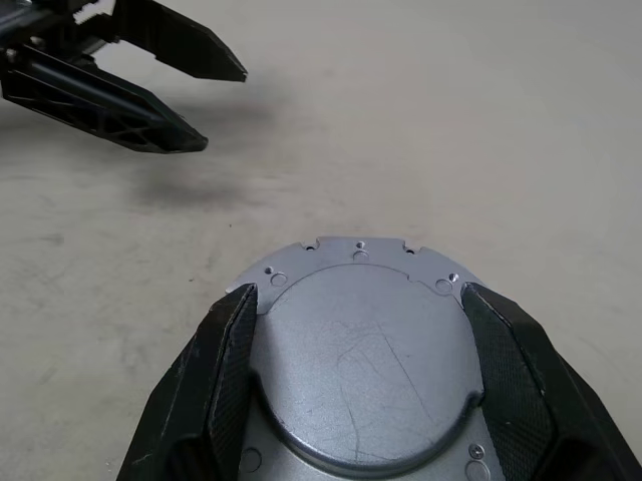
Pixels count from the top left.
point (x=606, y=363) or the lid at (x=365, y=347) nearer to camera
lid at (x=365, y=347)
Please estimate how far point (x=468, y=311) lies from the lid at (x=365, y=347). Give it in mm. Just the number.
29
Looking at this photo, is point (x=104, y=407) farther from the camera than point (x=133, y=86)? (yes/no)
No
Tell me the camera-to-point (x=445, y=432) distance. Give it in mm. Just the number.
80
